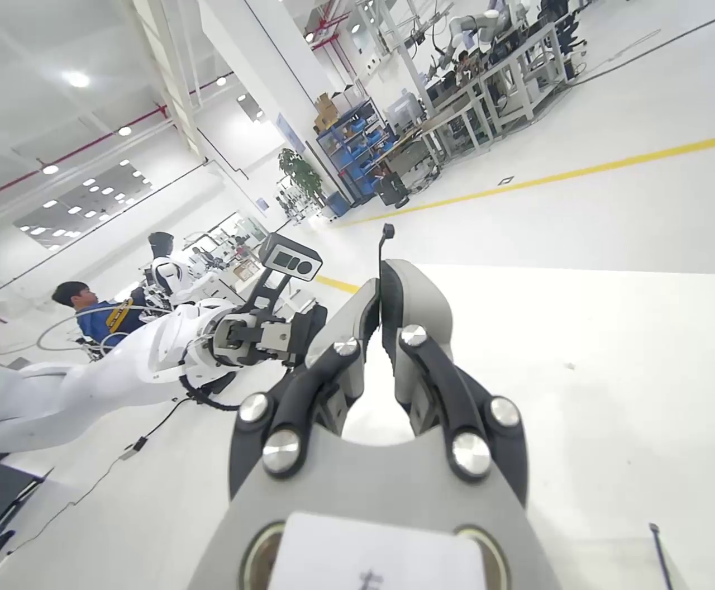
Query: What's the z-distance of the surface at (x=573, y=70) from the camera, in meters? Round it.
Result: 3.28 m.
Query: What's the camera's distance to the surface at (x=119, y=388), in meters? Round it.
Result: 0.33 m.
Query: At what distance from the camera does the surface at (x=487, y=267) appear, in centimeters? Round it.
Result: 55 cm.
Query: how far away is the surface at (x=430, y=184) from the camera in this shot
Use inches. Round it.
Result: 142 in.
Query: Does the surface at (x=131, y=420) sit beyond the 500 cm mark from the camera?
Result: No.
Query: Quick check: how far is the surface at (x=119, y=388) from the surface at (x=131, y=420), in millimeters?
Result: 4230 mm.
